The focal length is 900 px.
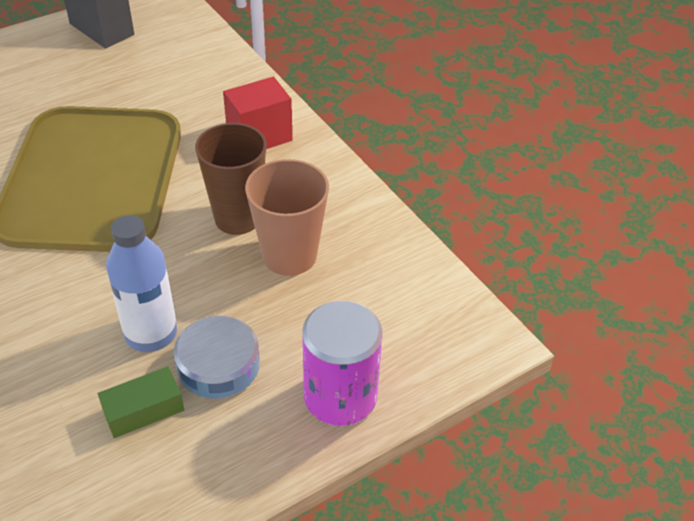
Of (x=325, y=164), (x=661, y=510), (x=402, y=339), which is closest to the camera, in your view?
(x=402, y=339)

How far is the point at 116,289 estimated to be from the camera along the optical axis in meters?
0.873

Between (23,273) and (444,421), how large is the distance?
19.46 inches

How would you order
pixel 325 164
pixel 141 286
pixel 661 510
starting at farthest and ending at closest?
pixel 661 510, pixel 325 164, pixel 141 286

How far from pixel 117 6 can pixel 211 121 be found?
9.45 inches

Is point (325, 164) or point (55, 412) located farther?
point (325, 164)

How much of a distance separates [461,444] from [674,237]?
0.725 m

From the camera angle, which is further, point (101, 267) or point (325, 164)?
point (325, 164)

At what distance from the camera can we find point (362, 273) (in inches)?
40.17

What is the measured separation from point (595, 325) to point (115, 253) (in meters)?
1.176

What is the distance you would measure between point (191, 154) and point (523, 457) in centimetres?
81.6

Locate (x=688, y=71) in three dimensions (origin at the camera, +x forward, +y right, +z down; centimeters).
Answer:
(236.9, 89.8, -49.6)

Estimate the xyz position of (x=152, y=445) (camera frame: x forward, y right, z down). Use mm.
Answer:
(863, -187, 177)

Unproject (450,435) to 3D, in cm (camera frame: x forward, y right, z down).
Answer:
(160.1, 18.4, 31.1)

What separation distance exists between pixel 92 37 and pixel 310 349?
727mm

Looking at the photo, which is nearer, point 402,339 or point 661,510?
point 402,339

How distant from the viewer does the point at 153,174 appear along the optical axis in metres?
1.119

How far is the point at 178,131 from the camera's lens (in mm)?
1165

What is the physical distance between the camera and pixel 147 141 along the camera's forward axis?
45.74 inches

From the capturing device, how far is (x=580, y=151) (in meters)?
2.139

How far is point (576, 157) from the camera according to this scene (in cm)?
212.3

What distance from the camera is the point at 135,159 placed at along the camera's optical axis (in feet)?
3.735

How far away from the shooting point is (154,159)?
1.139 metres
